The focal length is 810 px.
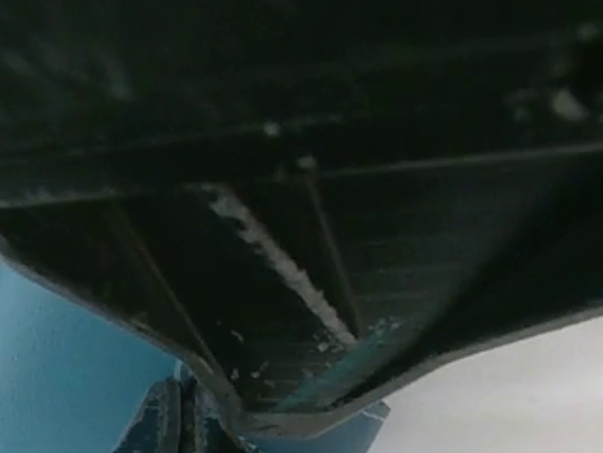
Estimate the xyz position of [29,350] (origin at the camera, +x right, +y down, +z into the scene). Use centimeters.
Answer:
(-4.9, 2.2, 13.9)

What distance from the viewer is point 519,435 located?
0.186 meters

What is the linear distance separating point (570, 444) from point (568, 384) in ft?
0.048

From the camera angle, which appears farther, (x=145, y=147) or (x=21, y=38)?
(x=145, y=147)

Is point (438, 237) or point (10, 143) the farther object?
point (438, 237)

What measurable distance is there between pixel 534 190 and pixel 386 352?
33 mm

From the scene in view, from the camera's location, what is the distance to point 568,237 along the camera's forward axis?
0.080m

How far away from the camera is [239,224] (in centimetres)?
7.9

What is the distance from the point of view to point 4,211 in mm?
67

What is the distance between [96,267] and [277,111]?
0.120ft

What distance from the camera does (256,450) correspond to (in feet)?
0.483

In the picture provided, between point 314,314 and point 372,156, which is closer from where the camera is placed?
point 372,156

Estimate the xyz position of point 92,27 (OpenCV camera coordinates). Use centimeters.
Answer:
(-0.9, -0.9, 3.5)

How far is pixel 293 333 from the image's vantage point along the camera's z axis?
99 millimetres

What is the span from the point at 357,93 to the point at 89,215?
0.038m

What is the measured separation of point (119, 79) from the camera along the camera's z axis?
3.7 cm

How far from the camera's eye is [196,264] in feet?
0.294

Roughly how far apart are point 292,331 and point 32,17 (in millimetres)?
69

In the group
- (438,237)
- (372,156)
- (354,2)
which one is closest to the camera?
(354,2)

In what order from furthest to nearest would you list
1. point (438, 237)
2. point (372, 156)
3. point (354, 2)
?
1. point (438, 237)
2. point (372, 156)
3. point (354, 2)

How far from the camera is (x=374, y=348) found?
101 mm

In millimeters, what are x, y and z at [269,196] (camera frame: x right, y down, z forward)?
(-3, -3, 75)
